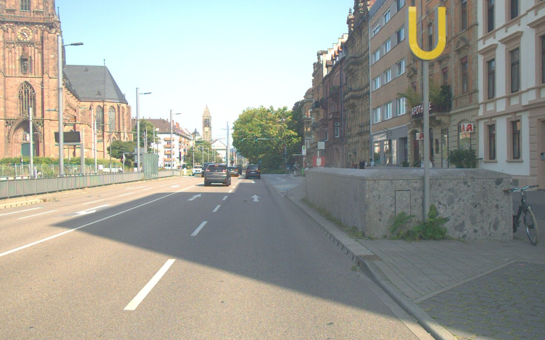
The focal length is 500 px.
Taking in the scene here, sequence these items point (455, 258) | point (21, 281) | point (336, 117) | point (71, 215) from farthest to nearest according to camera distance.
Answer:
point (336, 117), point (71, 215), point (455, 258), point (21, 281)

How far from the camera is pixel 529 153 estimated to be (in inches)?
956

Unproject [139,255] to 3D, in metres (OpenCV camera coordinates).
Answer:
(-2.32, 1.42, 8.68)

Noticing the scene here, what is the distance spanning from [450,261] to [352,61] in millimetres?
55463

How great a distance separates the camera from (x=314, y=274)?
7.24 m

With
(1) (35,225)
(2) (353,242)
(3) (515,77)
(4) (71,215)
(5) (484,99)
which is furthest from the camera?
(5) (484,99)

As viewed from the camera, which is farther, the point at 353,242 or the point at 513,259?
the point at 353,242

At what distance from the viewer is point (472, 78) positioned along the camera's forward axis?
30.1 metres

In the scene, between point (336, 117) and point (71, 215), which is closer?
point (71, 215)

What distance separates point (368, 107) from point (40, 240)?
49.9m

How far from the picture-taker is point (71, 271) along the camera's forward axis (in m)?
7.33

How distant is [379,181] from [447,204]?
58.0 inches

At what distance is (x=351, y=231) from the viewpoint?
10953 mm

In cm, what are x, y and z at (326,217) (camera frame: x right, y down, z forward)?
(150, 127, 1389)

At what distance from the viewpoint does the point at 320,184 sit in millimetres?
17149

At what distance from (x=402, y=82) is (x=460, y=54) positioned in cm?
1244

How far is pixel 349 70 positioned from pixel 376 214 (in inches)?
2129

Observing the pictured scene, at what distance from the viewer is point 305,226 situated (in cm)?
1325

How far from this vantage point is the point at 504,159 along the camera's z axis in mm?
26882

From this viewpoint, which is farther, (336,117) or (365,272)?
(336,117)

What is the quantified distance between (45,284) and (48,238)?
178 inches

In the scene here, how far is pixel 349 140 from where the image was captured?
223ft

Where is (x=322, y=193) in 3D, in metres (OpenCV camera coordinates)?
(1.64, 0.74, 16.31)
